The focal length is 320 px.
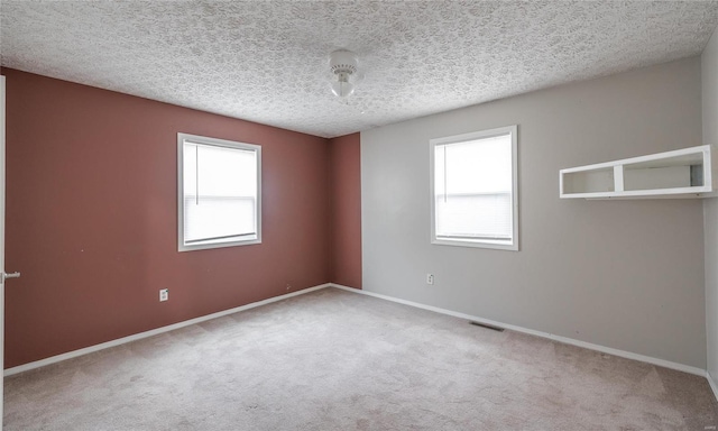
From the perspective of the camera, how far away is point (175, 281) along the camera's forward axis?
11.7 feet

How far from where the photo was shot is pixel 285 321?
3.72 metres

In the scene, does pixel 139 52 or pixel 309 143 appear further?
pixel 309 143

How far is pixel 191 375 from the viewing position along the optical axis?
2535 mm

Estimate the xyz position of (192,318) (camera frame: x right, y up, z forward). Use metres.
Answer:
(-1.93, -1.19, 3.69)

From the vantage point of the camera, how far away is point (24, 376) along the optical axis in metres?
2.54

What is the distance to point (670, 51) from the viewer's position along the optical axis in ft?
7.88

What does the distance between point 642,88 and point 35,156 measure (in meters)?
5.16

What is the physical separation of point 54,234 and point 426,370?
341cm

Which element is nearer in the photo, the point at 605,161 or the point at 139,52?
the point at 139,52

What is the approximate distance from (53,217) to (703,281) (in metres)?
5.38

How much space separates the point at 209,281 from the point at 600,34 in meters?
4.35

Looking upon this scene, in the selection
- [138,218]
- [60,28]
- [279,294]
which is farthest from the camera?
[279,294]

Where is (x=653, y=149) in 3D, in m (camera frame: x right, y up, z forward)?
(2.44, 0.54, 2.64)

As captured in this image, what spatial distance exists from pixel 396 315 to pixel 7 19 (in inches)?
159

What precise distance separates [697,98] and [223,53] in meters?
3.66

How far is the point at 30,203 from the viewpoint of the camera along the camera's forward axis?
2.67 meters

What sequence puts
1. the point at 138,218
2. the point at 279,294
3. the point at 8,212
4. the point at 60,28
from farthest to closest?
the point at 279,294 > the point at 138,218 > the point at 8,212 > the point at 60,28

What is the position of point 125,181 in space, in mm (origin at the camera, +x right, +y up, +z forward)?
(-2353, 344, 3199)

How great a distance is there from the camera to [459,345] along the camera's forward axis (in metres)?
3.05

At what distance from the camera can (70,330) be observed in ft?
9.39

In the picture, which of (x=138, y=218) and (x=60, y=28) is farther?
(x=138, y=218)

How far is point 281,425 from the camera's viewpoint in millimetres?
1945
